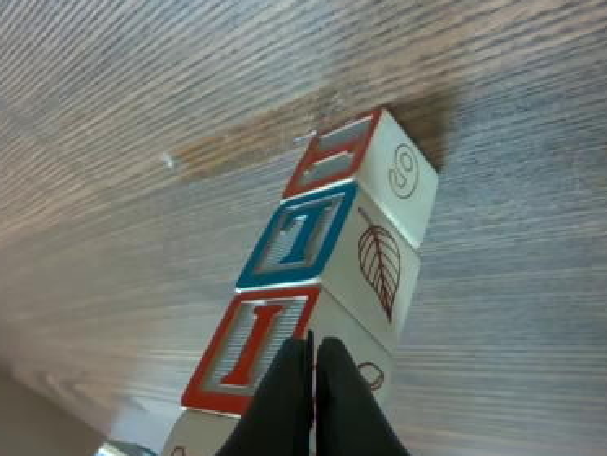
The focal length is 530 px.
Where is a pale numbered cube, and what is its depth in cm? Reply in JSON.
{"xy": [331, 243], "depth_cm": 11.9}
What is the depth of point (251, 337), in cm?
11.5
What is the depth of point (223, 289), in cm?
27.5
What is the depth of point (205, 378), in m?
0.114
